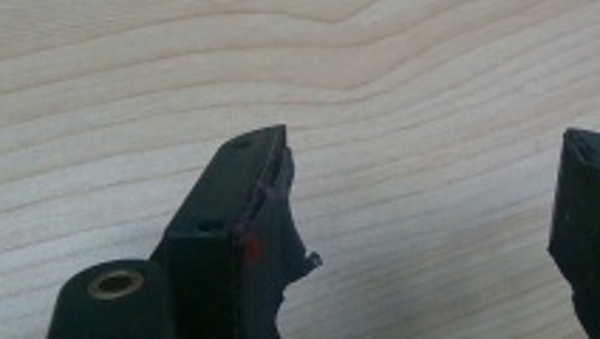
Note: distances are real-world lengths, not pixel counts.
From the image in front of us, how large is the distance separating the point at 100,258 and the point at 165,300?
7.7 centimetres

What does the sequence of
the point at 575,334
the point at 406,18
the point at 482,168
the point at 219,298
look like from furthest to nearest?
the point at 406,18 > the point at 482,168 > the point at 575,334 > the point at 219,298

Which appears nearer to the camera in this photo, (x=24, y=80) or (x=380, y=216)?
(x=380, y=216)

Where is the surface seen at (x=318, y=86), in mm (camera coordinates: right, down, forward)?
(5, -22, 164)

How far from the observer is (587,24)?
6.89 inches

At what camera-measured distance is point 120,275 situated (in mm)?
74

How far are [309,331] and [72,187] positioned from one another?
65 millimetres

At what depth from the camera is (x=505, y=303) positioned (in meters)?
0.13

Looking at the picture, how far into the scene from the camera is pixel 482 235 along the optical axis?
0.459 ft

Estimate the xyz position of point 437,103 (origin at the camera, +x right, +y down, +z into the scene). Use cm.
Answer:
(3.7, -1.8, 16.0)

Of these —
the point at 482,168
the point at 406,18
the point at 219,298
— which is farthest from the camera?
the point at 406,18

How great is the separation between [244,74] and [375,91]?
0.04 metres

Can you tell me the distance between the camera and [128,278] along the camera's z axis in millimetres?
73

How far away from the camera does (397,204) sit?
14.5cm

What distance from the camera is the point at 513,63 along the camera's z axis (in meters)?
0.17

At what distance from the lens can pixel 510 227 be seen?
5.55 inches

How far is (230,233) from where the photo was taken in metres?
0.07

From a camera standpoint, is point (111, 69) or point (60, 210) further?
point (111, 69)

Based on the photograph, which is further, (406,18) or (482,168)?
(406,18)

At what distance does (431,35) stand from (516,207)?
0.06 meters

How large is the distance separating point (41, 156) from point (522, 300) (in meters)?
0.12

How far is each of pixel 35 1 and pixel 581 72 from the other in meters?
0.16

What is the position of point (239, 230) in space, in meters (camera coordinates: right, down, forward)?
(-0.007, 0.007, 0.074)
